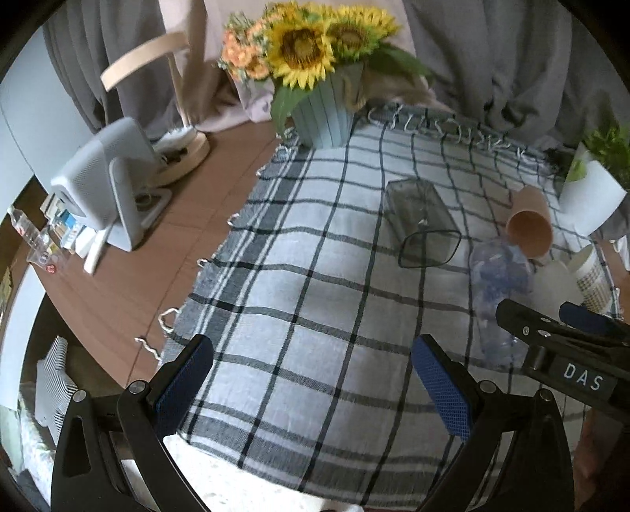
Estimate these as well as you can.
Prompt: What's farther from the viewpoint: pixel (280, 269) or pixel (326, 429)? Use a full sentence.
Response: Of pixel (280, 269) and pixel (326, 429), the one farther from the camera is pixel (280, 269).

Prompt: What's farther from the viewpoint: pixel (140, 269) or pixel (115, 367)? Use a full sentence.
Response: Of pixel (140, 269) and pixel (115, 367), the one farther from the camera is pixel (140, 269).

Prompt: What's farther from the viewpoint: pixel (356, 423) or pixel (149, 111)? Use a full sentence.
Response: Of pixel (356, 423) and pixel (149, 111), the one farther from the camera is pixel (149, 111).

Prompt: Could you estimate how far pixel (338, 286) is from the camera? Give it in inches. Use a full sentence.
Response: Pixel (338, 286) sits 9.8 inches from the camera.

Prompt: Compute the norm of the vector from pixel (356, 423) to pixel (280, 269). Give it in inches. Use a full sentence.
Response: Going straight from pixel (356, 423) to pixel (280, 269) covers 7.0 inches.

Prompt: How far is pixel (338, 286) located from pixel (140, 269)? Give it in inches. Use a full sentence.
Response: The vector from pixel (338, 286) to pixel (140, 269) has a length of 11.4 inches.

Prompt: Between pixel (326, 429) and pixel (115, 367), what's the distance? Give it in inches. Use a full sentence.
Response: The 3D distance between pixel (326, 429) and pixel (115, 367) comes to 10.9 inches.

